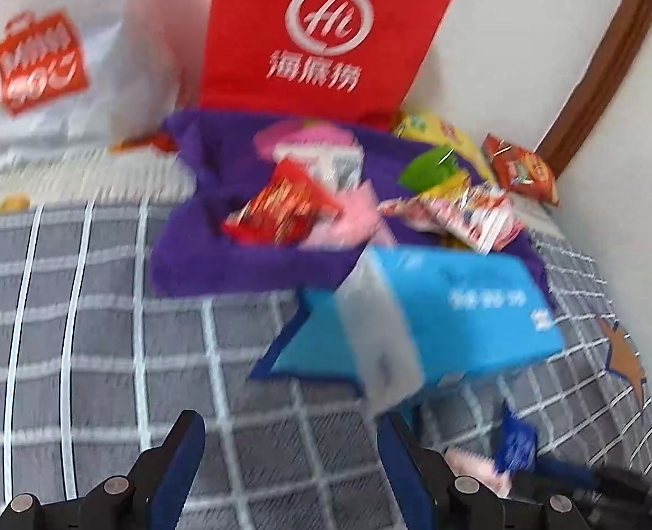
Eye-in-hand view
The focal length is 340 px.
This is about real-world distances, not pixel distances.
- point (315, 186) to point (207, 476) dist: 0.185 m.
- point (178, 509) z-depth: 0.067 m.
- point (143, 313) camera distance: 0.180 m.
